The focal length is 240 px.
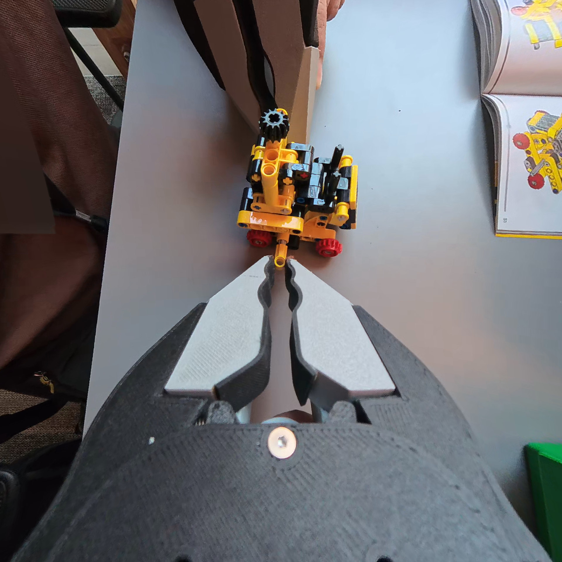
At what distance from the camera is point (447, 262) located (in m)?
0.170

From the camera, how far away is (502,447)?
0.491 ft

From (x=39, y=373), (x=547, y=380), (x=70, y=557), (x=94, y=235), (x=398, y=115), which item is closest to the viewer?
(x=70, y=557)

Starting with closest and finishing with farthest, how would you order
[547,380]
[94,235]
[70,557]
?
[70,557]
[547,380]
[94,235]

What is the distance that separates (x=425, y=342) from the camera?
16.1 cm

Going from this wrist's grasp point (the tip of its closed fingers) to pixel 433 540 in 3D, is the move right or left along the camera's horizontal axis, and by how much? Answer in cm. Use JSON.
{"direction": "right", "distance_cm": 2.5}

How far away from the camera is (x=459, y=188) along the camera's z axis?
17.9 cm

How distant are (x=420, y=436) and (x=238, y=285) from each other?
8.0 cm

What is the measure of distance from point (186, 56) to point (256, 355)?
25.8 centimetres

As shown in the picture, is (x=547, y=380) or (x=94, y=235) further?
(x=94, y=235)

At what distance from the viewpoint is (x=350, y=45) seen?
20.0 centimetres

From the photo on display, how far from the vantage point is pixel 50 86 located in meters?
0.210

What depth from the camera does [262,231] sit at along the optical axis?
0.494 ft

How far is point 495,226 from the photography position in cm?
17.2

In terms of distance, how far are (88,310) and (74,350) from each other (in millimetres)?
50

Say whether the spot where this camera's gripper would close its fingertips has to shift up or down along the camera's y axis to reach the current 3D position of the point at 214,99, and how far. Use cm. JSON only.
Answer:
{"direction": "up", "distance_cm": 13.4}

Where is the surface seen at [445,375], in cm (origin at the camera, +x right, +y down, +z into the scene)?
(11.0, 6.3, 15.7)

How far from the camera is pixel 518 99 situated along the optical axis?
7.05 inches

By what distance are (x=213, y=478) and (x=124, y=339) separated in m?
0.151

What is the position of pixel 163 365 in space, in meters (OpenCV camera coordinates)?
(-0.035, 0.025, 0.070)

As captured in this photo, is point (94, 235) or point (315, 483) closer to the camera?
point (315, 483)

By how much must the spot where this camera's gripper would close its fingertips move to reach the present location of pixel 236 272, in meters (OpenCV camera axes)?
(-0.031, 0.008, 0.017)

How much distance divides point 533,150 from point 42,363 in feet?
1.708

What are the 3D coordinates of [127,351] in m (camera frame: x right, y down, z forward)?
(-0.105, 0.048, 0.161)

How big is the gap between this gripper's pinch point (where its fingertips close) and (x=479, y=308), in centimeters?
14.3

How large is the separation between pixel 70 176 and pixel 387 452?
327 millimetres
